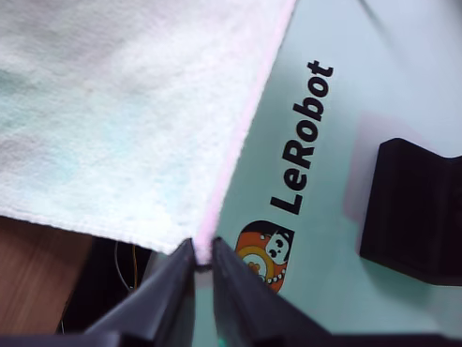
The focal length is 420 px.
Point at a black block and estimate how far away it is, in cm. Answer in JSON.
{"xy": [425, 212], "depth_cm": 28.4}
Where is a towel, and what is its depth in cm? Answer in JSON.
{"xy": [70, 81], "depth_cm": 21.6}
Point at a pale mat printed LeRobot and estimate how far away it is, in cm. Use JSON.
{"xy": [304, 137], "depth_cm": 29.4}
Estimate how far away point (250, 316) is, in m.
0.09
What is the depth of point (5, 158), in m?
0.21
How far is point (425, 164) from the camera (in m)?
0.29
